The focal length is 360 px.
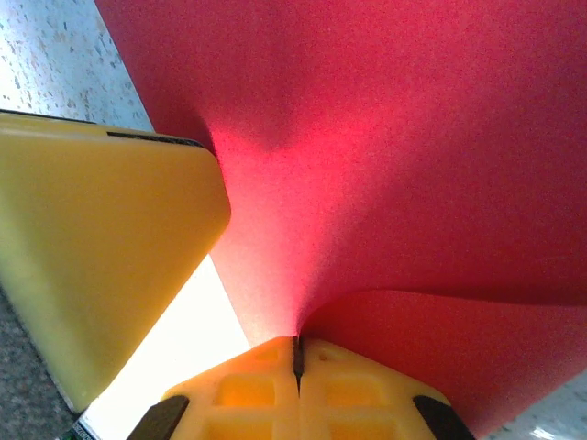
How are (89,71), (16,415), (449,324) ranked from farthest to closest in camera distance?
(89,71) > (449,324) > (16,415)

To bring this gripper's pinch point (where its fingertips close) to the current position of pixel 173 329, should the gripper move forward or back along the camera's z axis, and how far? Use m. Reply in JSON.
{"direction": "forward", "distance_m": 0.049}

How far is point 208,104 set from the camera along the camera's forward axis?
3.19 inches

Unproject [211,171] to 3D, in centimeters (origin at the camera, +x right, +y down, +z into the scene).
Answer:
(-1.5, -0.9, 6.4)

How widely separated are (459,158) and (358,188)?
0.060ft

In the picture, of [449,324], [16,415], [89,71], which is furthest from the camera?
[89,71]

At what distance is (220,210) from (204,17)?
4.0 cm

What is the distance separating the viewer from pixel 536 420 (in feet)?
0.203

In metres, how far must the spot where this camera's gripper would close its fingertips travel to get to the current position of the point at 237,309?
0.024

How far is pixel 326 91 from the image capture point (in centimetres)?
6.2

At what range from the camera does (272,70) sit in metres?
0.067

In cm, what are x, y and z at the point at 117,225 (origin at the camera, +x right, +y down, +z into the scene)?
(-2.3, 0.0, 4.7)

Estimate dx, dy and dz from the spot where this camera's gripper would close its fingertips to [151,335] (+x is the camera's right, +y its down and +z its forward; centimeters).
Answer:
(-6.6, 1.5, 6.7)

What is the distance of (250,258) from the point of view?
93 millimetres

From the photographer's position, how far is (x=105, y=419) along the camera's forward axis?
0.309 m

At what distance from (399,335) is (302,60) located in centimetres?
5.6

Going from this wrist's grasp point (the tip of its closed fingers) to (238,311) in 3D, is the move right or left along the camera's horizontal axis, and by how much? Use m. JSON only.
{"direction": "left", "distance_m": 0.018}

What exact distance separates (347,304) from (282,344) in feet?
0.061

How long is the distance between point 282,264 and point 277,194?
18mm

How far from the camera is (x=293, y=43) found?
62 mm

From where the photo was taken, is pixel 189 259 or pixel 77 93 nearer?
pixel 189 259

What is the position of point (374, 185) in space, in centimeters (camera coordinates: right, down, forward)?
(1.4, -0.7, 6.3)

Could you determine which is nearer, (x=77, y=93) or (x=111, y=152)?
(x=111, y=152)

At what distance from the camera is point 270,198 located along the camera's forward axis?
0.081 m

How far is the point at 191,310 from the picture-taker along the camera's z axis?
12.6 cm

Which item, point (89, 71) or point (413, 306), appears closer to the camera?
point (413, 306)
